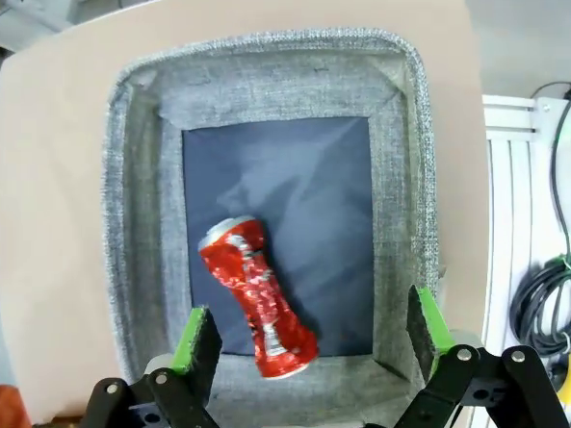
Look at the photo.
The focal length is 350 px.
1. How far off is the red can at <259, 298> from whoever took this picture?
Options: 13.9 cm | 24.8 cm
24.8 cm
2. distance from camera to the spot at pixel <324, 74>?
Options: 25.6 cm | 39.7 cm
25.6 cm
3. For the log: distance between the red can at <259, 298> and the Can basket at <119, 219>?
Options: 5.9 cm | 11.8 cm
11.8 cm
4. Please compare the Can basket at <119, 219> and the spot at pixel <109, 85> and say which is nearer to the camera.
Options: the Can basket at <119, 219> | the spot at pixel <109, 85>
the Can basket at <119, 219>
5. Is the spot at pixel <51, 363> in excess of 10 cm from the lens?
Options: Yes | No
Yes
6. Straight-line distance, the spot at pixel <51, 363> to the spot at pixel <241, 119>?
Options: 56.7 cm | 38.0 cm
38.0 cm
7. Report the depth value at the spot at pixel <241, 119>.
Options: 198.6 cm | 104.4 cm | 28.9 cm | 54.9 cm
28.9 cm
